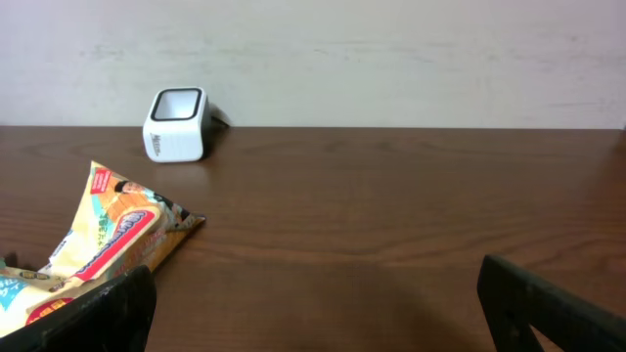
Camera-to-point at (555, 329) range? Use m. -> 0.066
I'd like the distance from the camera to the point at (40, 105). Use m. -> 0.619
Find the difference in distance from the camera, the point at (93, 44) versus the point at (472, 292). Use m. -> 0.267
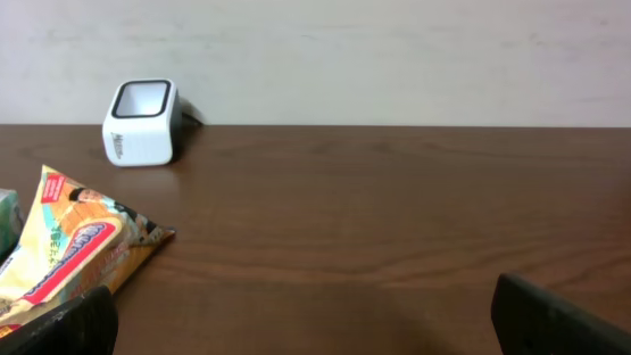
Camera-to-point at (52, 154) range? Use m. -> 0.521
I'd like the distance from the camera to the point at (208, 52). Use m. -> 0.550
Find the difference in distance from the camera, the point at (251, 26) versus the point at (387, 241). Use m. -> 0.163
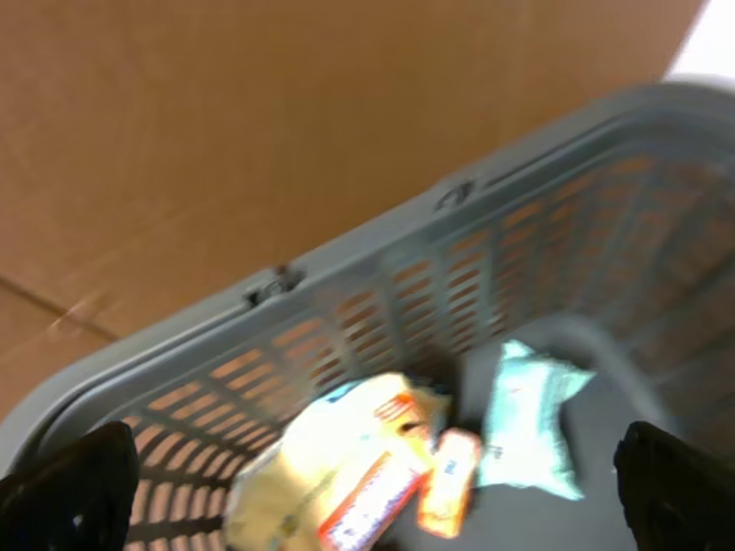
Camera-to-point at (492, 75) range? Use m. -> 0.381
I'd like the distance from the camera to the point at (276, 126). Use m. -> 0.314
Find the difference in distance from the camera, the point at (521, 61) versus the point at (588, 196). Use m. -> 0.075
